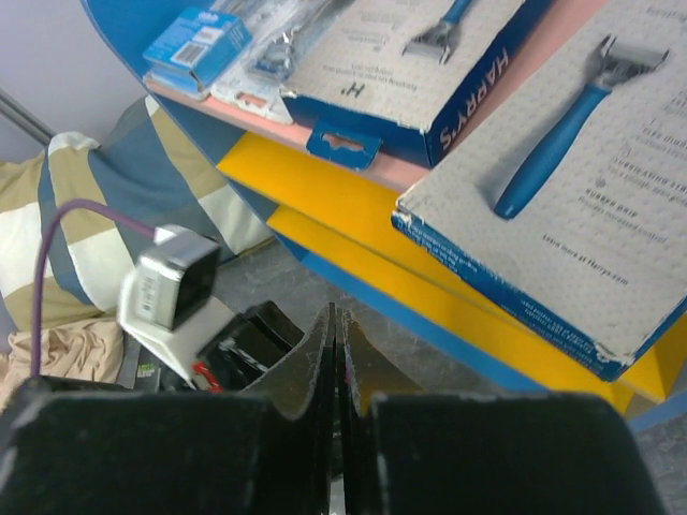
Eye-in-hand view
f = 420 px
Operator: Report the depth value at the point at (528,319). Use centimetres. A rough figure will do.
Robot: 17 centimetres.
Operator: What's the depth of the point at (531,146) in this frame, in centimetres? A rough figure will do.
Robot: 20 centimetres.
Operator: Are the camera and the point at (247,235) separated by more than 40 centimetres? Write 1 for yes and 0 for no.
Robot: 1
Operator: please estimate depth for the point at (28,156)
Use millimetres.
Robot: 902 millimetres.
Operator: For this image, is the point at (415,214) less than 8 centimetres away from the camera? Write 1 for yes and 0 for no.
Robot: 0
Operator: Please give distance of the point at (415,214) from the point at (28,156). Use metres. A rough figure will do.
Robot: 1.03 metres.
